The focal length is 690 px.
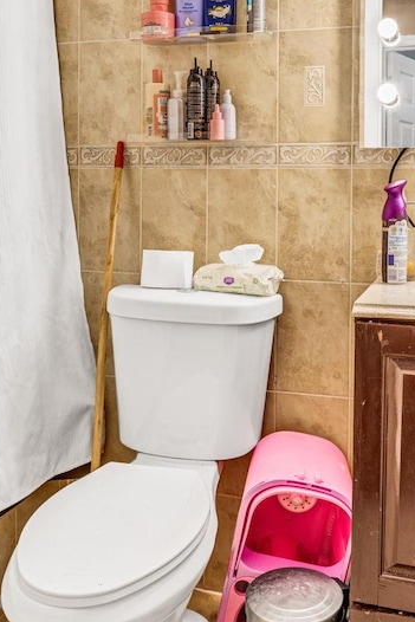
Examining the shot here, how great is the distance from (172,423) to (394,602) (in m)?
0.64

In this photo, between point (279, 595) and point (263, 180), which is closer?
point (279, 595)

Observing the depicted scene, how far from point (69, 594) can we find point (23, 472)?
627 millimetres

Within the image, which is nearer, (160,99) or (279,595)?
(279,595)

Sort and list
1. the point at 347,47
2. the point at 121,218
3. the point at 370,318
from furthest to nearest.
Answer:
1. the point at 121,218
2. the point at 347,47
3. the point at 370,318

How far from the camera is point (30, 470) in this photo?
1866 mm

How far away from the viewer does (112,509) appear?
1498 mm

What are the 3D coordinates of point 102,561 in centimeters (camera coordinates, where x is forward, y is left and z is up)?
(133, 18, -44)

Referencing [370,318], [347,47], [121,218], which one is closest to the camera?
[370,318]

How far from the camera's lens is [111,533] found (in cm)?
141

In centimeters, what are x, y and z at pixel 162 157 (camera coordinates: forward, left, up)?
(190, 12, 43)

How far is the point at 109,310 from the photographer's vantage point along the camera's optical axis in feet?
5.66

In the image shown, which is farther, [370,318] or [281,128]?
[281,128]

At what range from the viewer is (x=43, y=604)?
50.9 inches

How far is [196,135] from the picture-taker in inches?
69.2

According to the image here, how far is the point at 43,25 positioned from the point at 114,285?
742 millimetres

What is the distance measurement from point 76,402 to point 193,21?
108cm

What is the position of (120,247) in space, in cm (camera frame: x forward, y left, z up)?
(198, 25, 18)

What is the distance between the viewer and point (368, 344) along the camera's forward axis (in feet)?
4.28

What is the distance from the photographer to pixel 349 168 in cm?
171

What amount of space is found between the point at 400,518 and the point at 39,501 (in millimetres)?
1208

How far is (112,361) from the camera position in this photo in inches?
80.6

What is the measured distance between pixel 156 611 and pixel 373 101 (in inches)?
47.4
